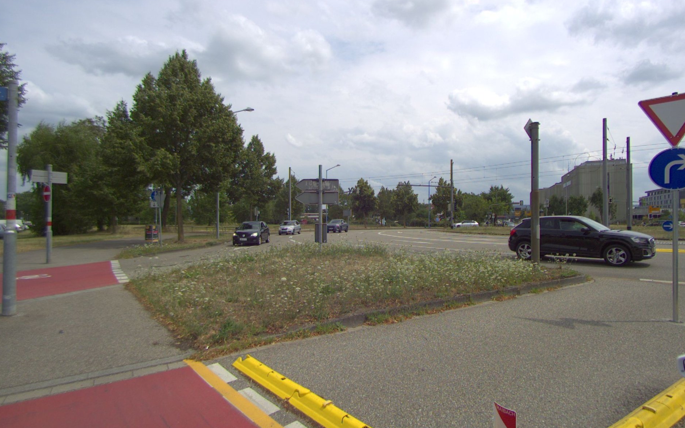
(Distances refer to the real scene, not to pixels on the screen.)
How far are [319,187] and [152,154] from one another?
35.3 feet

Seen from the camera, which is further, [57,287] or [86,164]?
[86,164]

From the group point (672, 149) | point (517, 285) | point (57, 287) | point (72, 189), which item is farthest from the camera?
point (72, 189)

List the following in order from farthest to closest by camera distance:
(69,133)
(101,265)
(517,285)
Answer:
(69,133) > (101,265) > (517,285)

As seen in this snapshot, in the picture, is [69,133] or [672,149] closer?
[672,149]

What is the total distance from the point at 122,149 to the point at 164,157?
2106 mm

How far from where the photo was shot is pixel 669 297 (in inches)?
249

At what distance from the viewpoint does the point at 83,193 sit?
1219 inches

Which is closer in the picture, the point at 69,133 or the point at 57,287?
the point at 57,287

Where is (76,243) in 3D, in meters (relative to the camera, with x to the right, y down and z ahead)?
(-15.14, 1.62, 20.59)

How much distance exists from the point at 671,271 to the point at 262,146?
133 ft

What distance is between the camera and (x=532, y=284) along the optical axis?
7254mm

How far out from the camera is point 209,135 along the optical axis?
21.3m

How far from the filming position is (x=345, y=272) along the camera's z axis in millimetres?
8501

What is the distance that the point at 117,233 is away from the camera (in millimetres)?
29764

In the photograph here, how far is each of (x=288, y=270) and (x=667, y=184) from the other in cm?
675

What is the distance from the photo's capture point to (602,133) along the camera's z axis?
1102 inches

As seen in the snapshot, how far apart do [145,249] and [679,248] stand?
74.3 ft

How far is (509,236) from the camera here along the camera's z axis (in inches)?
522

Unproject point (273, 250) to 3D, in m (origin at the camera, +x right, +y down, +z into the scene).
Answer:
(-2.58, 1.31, 13.39)

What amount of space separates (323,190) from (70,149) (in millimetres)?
30996

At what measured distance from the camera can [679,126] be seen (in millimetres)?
5103

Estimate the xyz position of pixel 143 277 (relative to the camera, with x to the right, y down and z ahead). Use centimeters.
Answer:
(-468, 142, 848)
